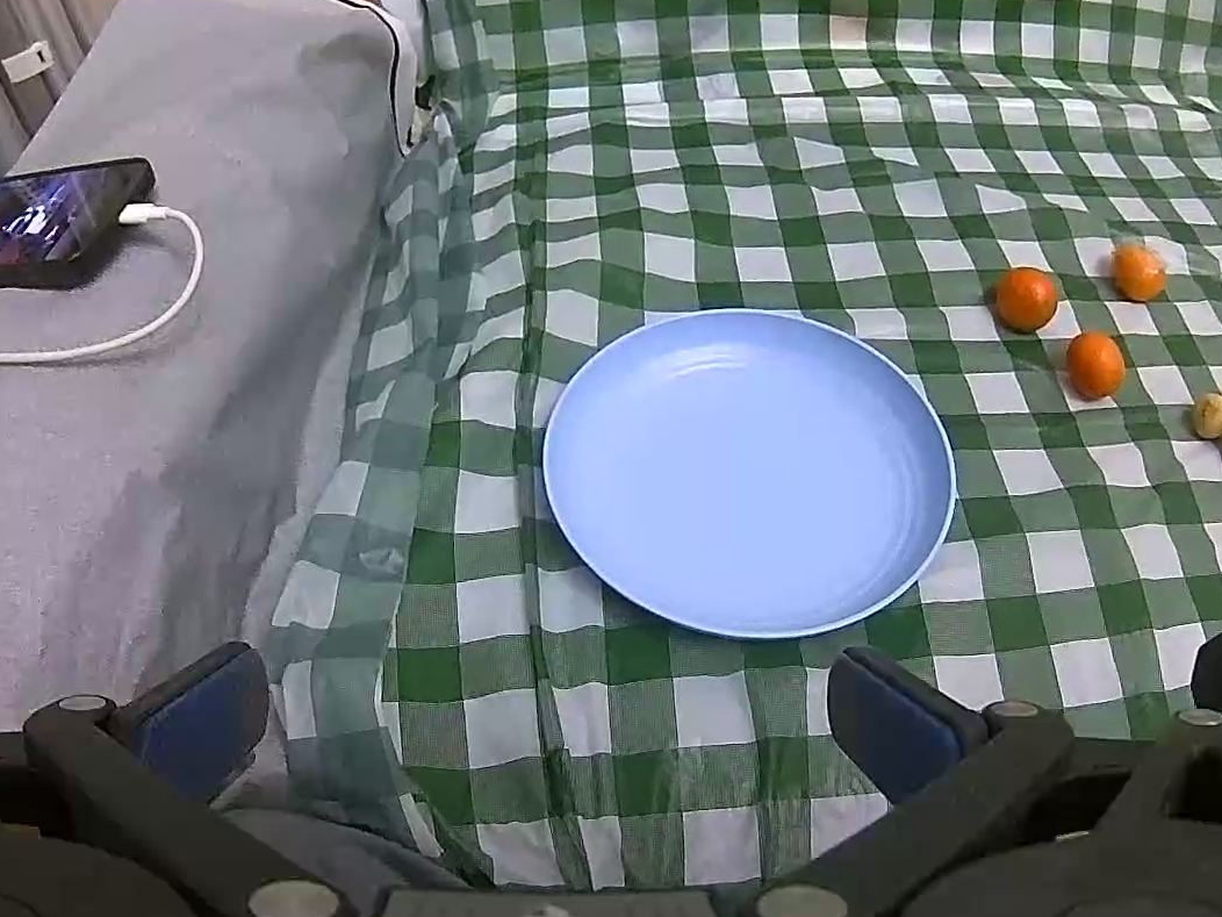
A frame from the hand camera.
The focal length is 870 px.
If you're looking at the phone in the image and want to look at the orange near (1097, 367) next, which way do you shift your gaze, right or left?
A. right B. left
A.
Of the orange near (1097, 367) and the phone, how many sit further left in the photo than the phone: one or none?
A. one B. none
B.
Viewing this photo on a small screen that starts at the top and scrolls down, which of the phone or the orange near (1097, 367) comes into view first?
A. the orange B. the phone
B.
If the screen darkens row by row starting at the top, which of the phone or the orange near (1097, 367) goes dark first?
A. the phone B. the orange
A.
